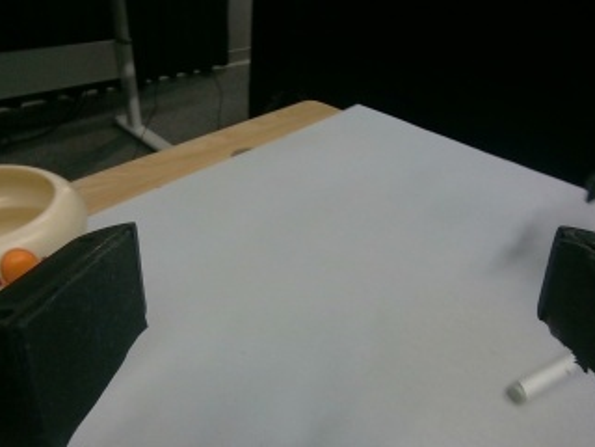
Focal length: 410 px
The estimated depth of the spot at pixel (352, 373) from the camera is 27.9 centimetres.
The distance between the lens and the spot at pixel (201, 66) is 223.1 centimetres.
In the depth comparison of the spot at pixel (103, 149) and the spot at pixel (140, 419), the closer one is the spot at pixel (140, 419).
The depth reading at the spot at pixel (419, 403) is 26.5 centimetres.
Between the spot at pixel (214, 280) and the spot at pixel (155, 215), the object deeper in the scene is the spot at pixel (155, 215).
